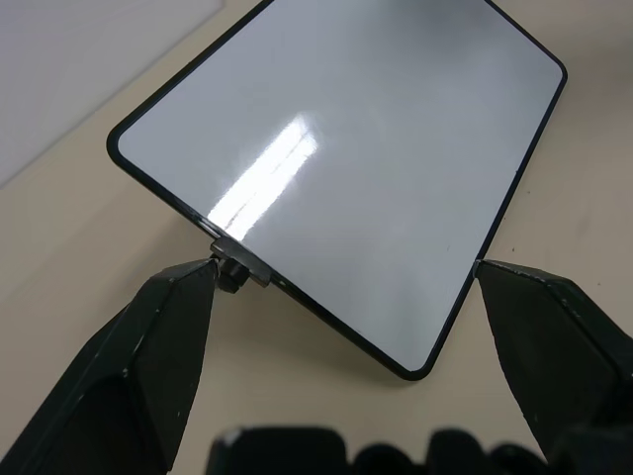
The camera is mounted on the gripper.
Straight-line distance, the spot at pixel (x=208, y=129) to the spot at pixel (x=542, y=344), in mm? Roughly 167 mm in a straight line.
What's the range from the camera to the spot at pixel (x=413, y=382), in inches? Close to 7.9 in.
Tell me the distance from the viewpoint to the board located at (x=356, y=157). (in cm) About 21.6 cm from the camera.
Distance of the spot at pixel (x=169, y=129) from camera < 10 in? yes
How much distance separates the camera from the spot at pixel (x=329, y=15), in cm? I'd say 23.3 cm.
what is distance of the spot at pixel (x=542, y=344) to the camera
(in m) Close to 0.075 m.
